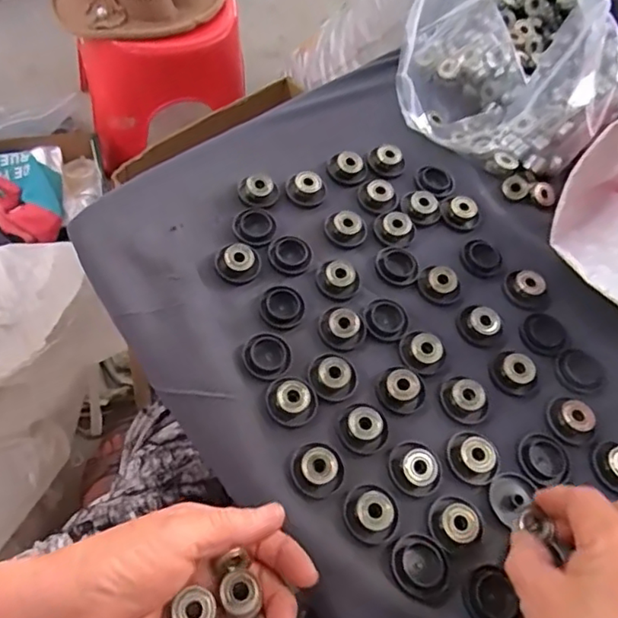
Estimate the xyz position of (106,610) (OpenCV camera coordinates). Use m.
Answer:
(-0.092, 0.136, 0.264)

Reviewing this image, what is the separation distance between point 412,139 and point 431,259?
0.122 meters

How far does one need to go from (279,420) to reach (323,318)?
81 millimetres

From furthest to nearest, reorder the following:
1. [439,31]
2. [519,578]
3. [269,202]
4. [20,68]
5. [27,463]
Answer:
[20,68] → [27,463] → [439,31] → [269,202] → [519,578]

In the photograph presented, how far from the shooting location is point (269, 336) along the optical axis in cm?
40.0

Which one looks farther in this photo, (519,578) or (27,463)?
(27,463)

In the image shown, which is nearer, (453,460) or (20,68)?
(453,460)

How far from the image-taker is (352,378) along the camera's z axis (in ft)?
1.302

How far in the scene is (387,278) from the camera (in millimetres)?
450

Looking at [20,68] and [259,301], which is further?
[20,68]

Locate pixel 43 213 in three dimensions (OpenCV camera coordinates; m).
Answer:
(-0.395, -0.142, 0.828)

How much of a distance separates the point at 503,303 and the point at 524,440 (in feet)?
0.350

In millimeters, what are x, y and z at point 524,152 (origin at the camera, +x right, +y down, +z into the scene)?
(188, -139, 521)

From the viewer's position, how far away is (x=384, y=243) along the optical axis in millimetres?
463

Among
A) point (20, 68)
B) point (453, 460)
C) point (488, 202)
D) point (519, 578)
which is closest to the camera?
point (519, 578)

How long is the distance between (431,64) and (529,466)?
1.267 feet

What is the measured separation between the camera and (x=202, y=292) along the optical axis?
1.359ft

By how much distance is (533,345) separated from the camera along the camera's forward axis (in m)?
0.443

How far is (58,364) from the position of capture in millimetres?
541

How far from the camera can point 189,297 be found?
1.341 feet

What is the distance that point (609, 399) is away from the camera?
43.3 cm

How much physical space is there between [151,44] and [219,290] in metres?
0.636

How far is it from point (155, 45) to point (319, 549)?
81.0 centimetres
